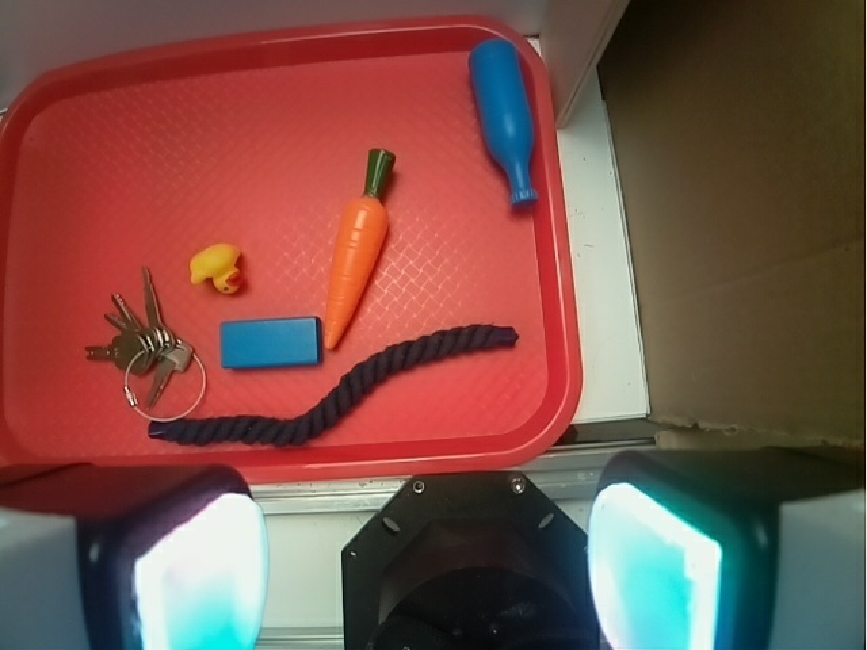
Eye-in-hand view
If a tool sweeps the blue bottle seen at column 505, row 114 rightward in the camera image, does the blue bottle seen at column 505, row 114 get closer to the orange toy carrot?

No

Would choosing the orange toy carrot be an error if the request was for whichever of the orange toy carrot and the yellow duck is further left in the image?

Yes

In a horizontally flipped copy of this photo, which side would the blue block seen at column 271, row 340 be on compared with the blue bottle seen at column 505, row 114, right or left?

Right

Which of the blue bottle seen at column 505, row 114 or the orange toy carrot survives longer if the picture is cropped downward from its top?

The orange toy carrot

